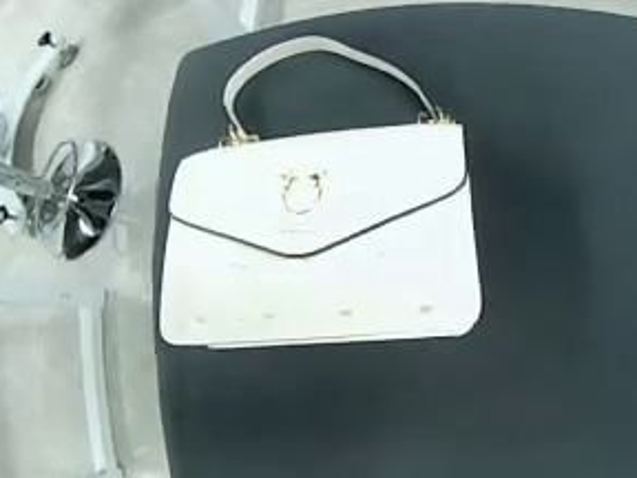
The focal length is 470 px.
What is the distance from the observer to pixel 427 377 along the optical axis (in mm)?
300

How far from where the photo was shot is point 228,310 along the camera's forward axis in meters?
0.280

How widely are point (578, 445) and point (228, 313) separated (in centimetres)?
25.1

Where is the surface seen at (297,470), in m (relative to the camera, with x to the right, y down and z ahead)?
(-0.022, 0.163, 0.311)

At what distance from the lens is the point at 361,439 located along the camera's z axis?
11.95 inches

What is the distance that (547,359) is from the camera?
0.281 metres

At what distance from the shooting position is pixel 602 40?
12.61 inches

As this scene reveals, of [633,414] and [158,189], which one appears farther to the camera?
[158,189]

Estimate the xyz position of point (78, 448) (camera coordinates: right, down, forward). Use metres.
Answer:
(-0.804, 0.574, 1.241)

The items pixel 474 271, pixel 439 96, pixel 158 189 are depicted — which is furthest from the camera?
pixel 158 189

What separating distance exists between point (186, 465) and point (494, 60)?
0.400 metres

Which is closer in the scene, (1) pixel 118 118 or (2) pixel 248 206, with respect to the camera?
(2) pixel 248 206

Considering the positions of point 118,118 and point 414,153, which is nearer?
point 414,153

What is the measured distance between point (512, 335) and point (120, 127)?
150.2 cm

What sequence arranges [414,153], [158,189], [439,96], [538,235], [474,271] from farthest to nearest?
[158,189], [439,96], [538,235], [414,153], [474,271]

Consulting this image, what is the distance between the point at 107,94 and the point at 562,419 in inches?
67.43

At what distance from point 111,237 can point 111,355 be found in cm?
35.0

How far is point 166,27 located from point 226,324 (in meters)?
1.574

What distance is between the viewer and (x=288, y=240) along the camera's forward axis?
0.906ft

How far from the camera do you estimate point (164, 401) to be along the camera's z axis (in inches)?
13.82

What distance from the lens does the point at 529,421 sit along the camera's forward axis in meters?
0.275

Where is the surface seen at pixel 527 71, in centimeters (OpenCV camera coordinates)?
(15.2, -14.0, 32.9)

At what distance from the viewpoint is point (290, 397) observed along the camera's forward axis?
0.323 metres
